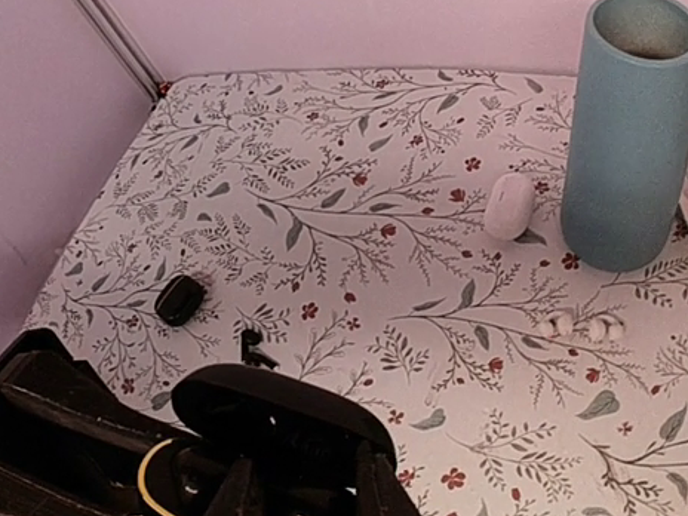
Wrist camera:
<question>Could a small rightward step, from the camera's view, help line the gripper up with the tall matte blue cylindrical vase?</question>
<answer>yes</answer>
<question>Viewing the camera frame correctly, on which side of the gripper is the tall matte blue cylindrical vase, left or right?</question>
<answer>right</answer>
